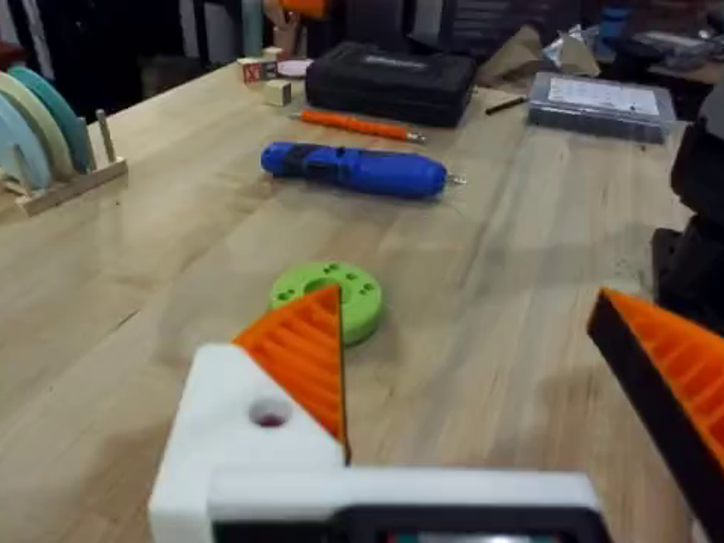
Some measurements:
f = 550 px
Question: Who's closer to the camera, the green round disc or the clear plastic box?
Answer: green round disc

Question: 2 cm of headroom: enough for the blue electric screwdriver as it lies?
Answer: No.

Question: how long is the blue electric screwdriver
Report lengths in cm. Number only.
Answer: 23

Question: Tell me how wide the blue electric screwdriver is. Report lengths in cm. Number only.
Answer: 4

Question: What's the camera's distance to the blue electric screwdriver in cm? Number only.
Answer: 58

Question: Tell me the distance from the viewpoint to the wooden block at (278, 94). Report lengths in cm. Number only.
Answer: 82

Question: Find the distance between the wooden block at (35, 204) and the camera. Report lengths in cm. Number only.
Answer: 54

